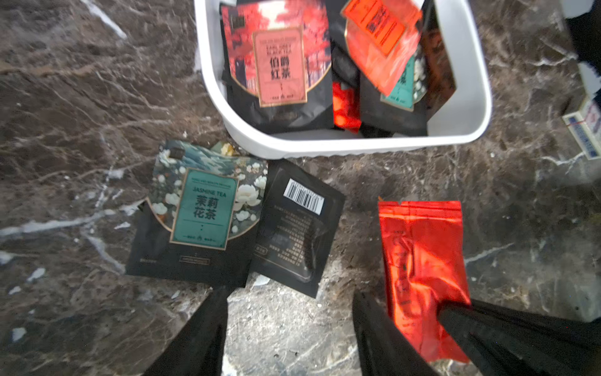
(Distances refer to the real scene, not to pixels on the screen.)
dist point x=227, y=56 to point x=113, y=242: 14.7 centimetres
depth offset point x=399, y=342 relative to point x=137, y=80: -9.7 centimetres
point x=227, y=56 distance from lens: 16.0 centimetres
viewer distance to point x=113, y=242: 14.2 centimetres
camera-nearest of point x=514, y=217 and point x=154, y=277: point x=154, y=277
